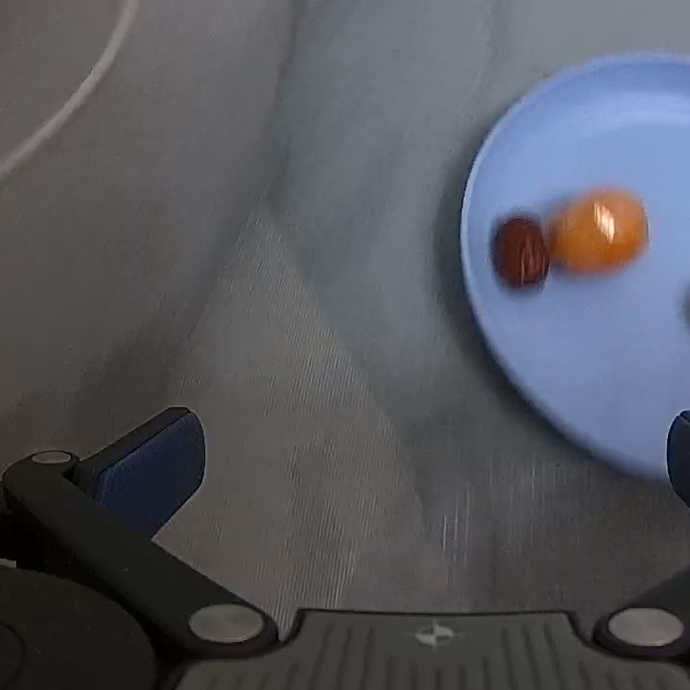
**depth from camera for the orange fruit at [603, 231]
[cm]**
27.4cm.

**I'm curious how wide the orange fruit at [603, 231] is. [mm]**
39mm.

